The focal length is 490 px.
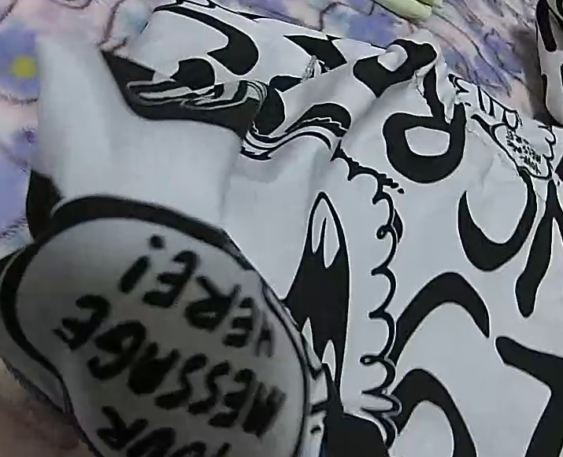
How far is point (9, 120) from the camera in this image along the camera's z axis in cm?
14.7

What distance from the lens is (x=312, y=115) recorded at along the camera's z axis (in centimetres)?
19.1

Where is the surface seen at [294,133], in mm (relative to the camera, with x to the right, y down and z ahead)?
(5, -36, 182)

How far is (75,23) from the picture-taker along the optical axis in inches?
7.18

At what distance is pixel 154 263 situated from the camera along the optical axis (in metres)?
0.052

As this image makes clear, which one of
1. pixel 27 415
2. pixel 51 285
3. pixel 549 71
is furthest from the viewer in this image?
pixel 549 71

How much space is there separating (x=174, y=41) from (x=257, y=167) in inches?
2.93

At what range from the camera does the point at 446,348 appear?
0.549 feet

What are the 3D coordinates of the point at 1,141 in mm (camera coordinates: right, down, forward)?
(-93, -31, 142)

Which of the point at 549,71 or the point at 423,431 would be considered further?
the point at 549,71

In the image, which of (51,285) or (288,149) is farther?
(288,149)

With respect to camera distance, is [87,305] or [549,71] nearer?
[87,305]

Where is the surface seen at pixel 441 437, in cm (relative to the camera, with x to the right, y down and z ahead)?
(5.6, 7.0, 14.8)

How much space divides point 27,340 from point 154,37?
16.9 centimetres

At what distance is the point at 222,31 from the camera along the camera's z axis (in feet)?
0.674

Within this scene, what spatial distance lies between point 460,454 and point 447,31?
0.298 meters

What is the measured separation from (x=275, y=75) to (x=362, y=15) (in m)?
0.126

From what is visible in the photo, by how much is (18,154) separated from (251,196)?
8.0 centimetres

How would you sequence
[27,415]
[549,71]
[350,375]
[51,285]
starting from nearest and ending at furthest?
[51,285]
[27,415]
[350,375]
[549,71]

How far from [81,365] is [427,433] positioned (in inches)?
5.11

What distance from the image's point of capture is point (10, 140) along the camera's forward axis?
0.471 ft

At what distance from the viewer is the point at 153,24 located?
196 mm

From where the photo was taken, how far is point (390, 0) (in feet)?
1.028
